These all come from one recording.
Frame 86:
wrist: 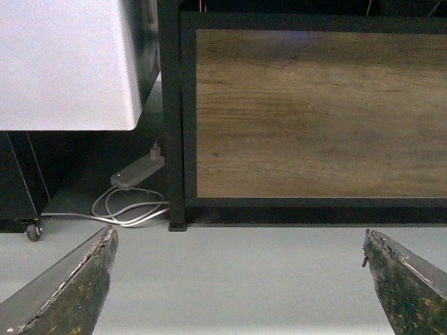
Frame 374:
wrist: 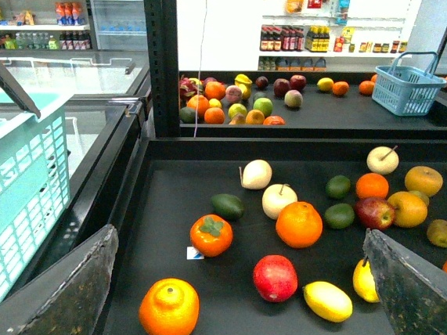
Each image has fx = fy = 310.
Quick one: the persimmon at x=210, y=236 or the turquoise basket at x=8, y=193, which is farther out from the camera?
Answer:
persimmon
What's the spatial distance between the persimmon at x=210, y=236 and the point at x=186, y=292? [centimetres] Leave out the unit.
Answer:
14.9
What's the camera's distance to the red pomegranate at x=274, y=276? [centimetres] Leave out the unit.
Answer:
54.3
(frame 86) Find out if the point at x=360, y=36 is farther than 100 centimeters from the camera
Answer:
No
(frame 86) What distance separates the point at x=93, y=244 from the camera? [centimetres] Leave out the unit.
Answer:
8.4
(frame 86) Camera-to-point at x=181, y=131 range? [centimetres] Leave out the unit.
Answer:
67.7
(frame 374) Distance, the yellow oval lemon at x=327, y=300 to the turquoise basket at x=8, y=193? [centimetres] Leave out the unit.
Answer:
50.5
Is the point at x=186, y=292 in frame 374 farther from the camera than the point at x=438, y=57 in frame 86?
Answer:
No
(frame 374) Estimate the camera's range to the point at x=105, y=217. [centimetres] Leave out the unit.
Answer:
62.1
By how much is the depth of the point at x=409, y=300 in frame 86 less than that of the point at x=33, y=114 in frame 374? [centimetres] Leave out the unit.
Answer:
29.9
